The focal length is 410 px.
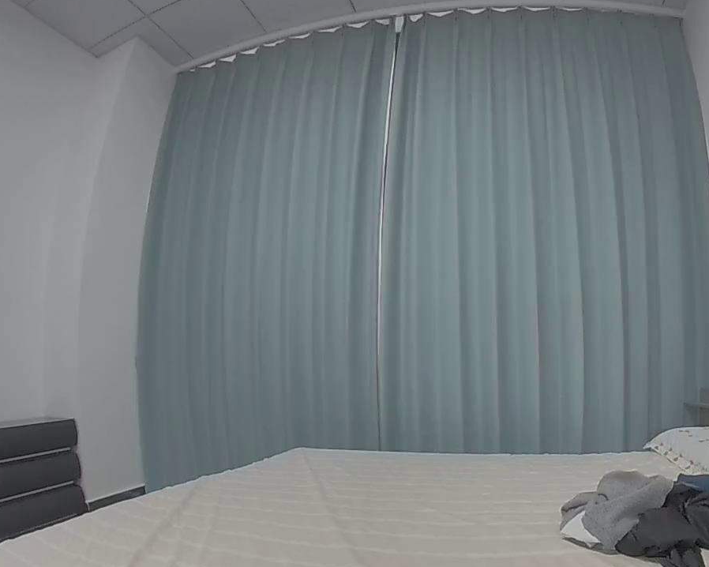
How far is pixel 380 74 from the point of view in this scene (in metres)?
2.402

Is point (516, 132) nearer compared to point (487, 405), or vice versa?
point (487, 405)

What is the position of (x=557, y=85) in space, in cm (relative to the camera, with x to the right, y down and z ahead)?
(99.5, -113.1, 202.3)

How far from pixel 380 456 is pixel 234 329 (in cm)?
119.5

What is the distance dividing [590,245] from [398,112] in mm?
1254

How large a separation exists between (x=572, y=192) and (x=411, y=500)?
1662 mm

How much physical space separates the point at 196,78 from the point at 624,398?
341.8 cm

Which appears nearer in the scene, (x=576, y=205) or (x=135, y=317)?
(x=576, y=205)

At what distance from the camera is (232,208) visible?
254.8 cm

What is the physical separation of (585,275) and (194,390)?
87.23 inches

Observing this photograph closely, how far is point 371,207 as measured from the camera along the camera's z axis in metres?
2.208

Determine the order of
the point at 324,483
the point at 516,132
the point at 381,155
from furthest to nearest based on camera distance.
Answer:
the point at 381,155
the point at 516,132
the point at 324,483

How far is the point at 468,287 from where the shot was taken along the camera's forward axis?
76.05 inches

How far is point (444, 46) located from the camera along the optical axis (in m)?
2.315

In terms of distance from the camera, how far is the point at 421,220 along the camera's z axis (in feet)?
6.872

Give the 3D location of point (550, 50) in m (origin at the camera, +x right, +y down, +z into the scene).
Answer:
(0.978, -1.378, 2.090)

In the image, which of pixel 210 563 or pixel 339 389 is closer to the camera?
pixel 210 563

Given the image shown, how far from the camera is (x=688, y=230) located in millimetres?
1616

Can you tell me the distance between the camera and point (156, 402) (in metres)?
2.506

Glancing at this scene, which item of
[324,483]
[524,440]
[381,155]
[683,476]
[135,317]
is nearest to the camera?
[683,476]

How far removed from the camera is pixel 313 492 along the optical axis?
1037 millimetres

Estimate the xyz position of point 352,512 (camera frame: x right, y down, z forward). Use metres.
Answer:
(-0.029, 0.507, 0.852)

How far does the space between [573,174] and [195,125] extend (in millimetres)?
2384
